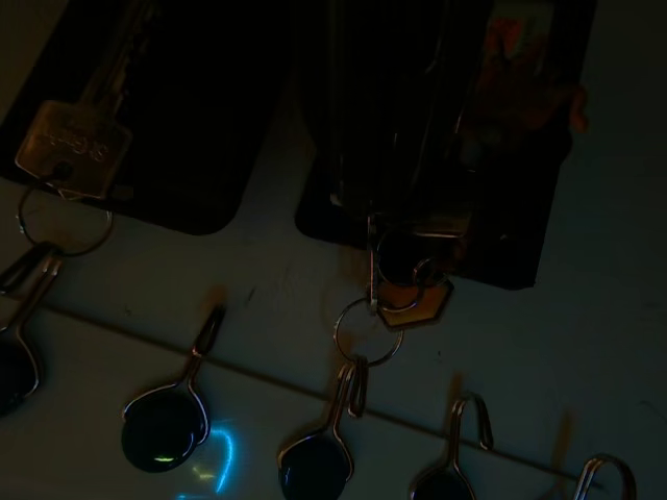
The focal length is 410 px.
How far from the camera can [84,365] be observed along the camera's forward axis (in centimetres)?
11.7

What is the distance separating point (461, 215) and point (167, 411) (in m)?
0.097

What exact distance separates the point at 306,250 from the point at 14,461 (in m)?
0.101

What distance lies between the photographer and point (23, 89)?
0.117 meters

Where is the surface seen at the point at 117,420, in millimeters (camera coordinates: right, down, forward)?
(-63, 47, 119)

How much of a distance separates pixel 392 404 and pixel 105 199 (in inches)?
4.24

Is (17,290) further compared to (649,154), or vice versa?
(649,154)

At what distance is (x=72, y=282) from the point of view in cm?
11.7

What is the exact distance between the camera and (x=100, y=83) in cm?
11.7

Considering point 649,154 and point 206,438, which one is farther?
point 649,154

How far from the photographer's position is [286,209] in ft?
0.441

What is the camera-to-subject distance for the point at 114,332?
4.68 inches

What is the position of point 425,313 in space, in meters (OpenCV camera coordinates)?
(0.023, 0.014, 0.106)

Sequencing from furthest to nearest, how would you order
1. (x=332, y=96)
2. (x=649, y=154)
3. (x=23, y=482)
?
1. (x=649, y=154)
2. (x=23, y=482)
3. (x=332, y=96)

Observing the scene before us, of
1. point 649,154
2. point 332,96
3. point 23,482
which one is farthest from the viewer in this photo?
point 649,154

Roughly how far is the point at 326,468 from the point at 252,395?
0.104 feet

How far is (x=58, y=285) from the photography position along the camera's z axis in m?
0.116

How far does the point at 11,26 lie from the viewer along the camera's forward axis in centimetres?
12.2

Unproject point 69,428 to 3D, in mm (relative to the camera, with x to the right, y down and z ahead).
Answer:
(-75, 49, 116)

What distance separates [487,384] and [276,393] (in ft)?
0.242

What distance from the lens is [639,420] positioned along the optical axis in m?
0.156

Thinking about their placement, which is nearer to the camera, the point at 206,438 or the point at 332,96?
the point at 332,96
